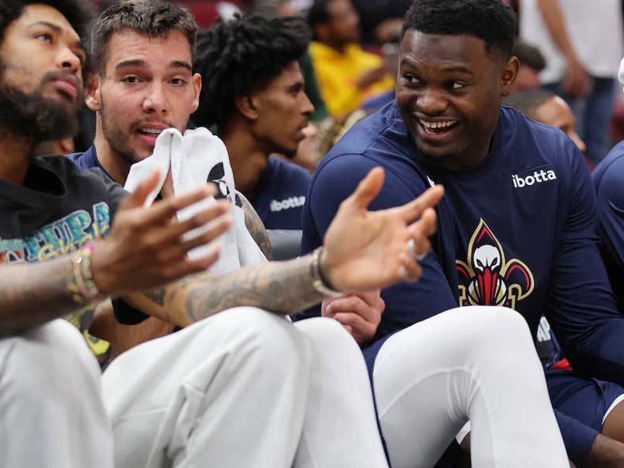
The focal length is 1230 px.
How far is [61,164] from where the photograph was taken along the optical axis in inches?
109

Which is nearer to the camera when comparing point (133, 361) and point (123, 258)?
point (123, 258)

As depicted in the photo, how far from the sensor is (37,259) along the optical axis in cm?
260

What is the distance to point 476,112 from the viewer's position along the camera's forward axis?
3197 mm

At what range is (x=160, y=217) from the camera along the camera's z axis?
80.8 inches

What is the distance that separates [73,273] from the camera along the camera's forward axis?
215cm

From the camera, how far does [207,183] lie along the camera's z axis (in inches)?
122

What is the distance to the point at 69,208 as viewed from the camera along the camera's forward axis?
8.90 feet

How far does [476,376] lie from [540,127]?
1.05 m

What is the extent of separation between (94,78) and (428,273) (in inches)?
49.6

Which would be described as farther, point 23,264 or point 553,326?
point 553,326

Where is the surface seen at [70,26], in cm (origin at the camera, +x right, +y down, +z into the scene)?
(-55, -47, 278)

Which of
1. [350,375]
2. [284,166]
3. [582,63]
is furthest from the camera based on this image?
[582,63]

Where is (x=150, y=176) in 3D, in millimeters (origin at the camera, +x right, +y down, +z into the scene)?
(-276, -97, 2091)

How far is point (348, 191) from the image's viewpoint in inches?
120

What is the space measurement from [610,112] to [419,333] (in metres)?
5.03

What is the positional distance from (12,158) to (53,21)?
33cm

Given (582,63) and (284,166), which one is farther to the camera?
(582,63)

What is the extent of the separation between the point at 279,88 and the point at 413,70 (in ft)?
4.48

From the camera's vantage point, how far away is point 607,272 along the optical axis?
355 centimetres

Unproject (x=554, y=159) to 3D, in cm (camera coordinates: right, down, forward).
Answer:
(65, -20, 329)

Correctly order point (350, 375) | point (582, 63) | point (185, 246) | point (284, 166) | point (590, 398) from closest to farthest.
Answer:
point (185, 246) < point (350, 375) < point (590, 398) < point (284, 166) < point (582, 63)

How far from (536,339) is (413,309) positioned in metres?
0.68
